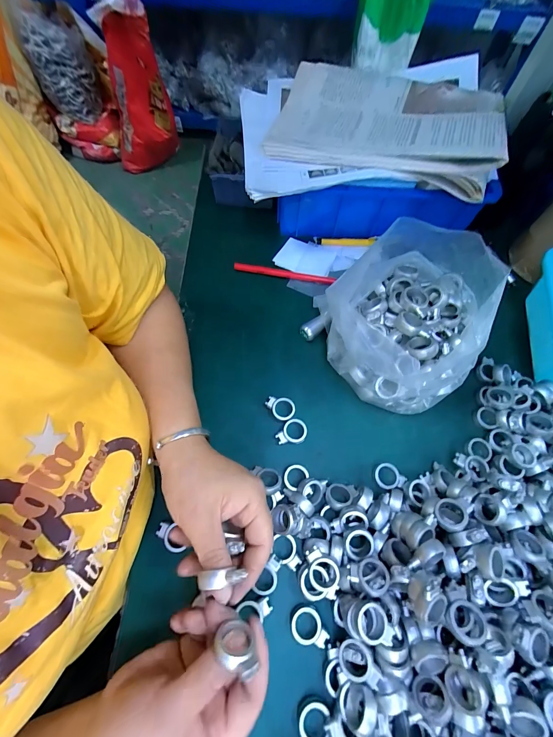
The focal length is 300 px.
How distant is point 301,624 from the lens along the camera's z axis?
0.262 m

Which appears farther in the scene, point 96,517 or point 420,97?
point 420,97

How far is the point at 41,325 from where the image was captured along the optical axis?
0.159 meters

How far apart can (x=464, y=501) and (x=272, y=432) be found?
0.630ft

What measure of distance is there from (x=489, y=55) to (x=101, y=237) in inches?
69.49

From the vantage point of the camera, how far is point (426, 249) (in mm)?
327

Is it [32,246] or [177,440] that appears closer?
[32,246]

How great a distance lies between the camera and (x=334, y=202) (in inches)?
15.52

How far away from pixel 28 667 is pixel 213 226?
1.664ft

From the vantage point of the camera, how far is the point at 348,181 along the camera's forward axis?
0.357 m

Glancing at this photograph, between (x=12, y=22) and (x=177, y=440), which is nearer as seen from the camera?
(x=177, y=440)

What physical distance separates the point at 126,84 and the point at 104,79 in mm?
246

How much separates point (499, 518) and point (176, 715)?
27.9cm

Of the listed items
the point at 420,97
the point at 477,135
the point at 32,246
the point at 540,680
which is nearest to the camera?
the point at 32,246

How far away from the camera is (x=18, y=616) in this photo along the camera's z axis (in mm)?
167

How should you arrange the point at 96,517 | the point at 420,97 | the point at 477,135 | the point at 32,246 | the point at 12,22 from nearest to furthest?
the point at 32,246 → the point at 96,517 → the point at 477,135 → the point at 420,97 → the point at 12,22

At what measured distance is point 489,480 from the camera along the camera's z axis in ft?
0.974

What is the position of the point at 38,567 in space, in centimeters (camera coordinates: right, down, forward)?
(-13.8, 11.5, 17.3)

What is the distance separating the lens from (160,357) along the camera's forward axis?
0.274m

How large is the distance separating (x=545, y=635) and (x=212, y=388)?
356mm

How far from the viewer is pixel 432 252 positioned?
12.88 inches

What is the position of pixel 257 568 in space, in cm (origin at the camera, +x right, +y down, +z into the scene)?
(-1.3, 14.1, 21.1)

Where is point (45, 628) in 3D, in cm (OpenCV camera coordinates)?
(-13.5, 15.2, 17.4)
